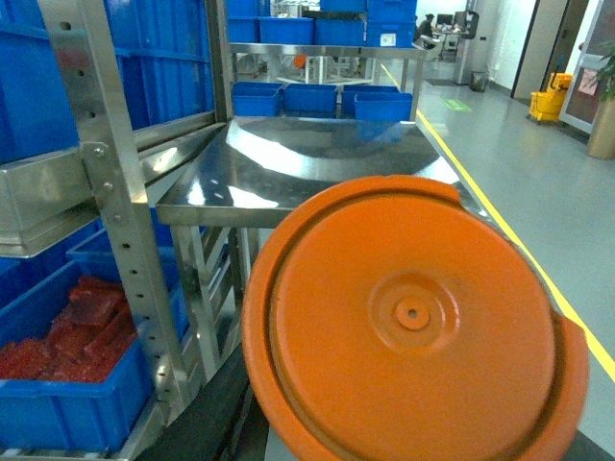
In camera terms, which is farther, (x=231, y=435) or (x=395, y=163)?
(x=395, y=163)

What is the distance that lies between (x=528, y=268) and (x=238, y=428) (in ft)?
0.190

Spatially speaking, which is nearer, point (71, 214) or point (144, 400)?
point (71, 214)

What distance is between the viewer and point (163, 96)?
0.866m

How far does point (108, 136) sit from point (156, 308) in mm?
295

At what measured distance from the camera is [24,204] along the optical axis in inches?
16.39

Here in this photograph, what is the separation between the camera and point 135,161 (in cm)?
54.4

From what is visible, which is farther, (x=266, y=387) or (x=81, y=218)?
(x=81, y=218)

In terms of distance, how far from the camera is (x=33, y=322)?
2.969 feet

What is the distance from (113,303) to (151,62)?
585mm

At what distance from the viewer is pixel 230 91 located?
43.10 inches

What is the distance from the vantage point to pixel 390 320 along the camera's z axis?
0.066 meters

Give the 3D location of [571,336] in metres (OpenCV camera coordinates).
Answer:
(0.045, 0.017, 0.067)

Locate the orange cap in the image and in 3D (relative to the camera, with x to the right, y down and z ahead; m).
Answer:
[413, 326], at (0.017, 0.015, 0.066)

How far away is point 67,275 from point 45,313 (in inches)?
4.65

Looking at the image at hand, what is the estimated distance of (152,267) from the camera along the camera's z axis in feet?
2.030

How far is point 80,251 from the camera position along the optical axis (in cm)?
110.0

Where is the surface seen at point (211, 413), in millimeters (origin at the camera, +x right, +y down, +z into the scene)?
(-18, 30, 66)
